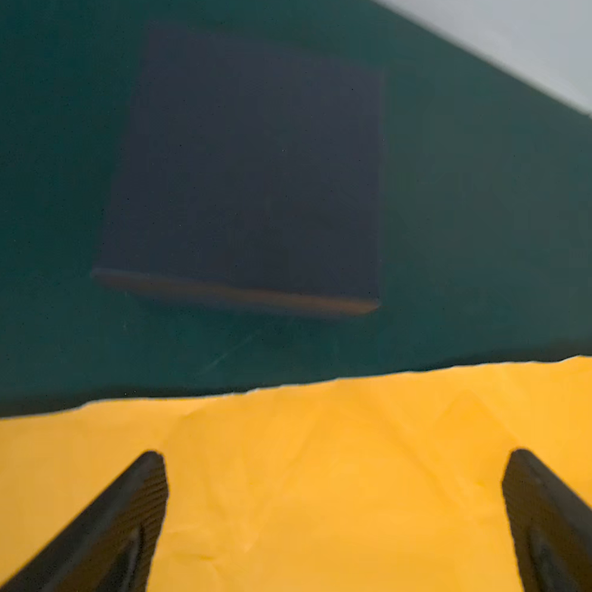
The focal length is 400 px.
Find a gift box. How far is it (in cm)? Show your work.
Position in the image: (244, 166)
Edges: (119, 153), (380, 197)
Size in pixels = sqrt((380 - 119)^2 + (197 - 153)^2) = 265 px
True size: about 13.1 cm
Depth = focal length * true size / size in pixels = 400 * 13.1 / 265 = 19.8 cm
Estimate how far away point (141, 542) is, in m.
0.085
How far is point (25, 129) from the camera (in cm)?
25.8
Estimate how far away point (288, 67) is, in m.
0.227
